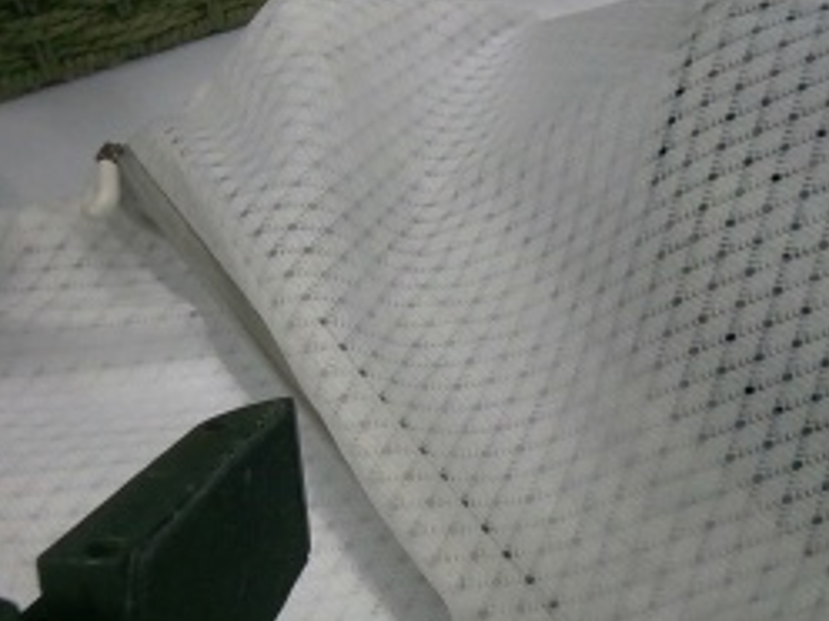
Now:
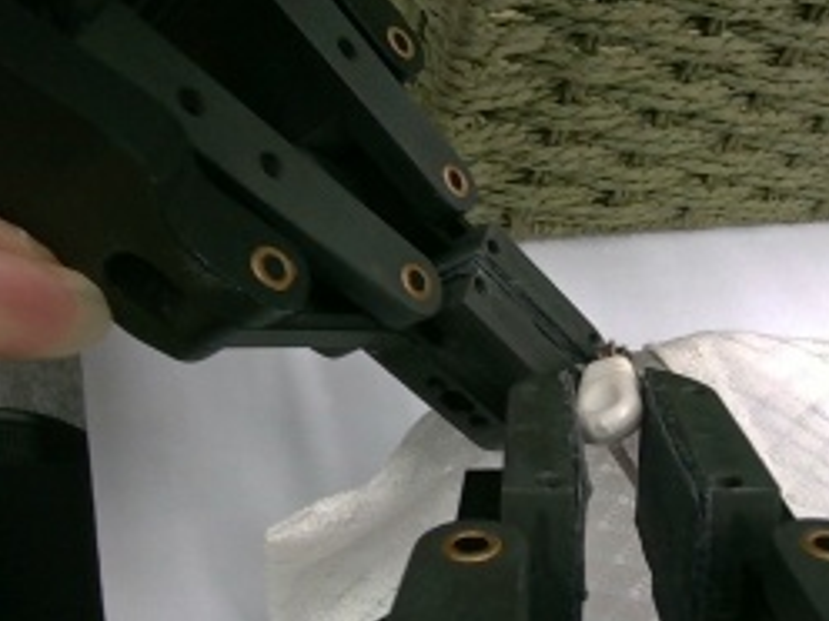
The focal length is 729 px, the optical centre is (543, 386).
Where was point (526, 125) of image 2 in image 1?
out of view
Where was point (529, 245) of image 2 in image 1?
[76, 82]
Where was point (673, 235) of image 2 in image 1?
[217, 38]
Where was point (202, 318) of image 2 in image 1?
on the gripper
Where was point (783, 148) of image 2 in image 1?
out of view
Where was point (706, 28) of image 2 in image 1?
out of view
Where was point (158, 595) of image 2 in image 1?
out of view
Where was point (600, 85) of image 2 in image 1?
out of view
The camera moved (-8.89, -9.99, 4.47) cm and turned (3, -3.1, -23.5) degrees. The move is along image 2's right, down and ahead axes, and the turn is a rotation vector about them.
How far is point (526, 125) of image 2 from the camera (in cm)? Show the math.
Same point in image 1: out of view, so can't triangulate
Estimated depth ≈ 17.4 cm
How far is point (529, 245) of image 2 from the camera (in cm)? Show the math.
Same point in image 1: (76, 82)
Lens distortion: small
Corrected for the turn = (76, 82) rotated by (-3, 3.1, 23.5) degrees = (282, -11)
Parallax in y = -11 - 245 = -256 px
Pixels from centre = -11 - 386 = -397 px
Depth = (focal length * move down - pixels from centre * move ahead) / parallax = (729 * (-9.99) - (-397) * 4.47) / (-256) = (-7282.71 - (-1774.59)) / (-256) = -5508.12 / (-256) = 21.5 cm
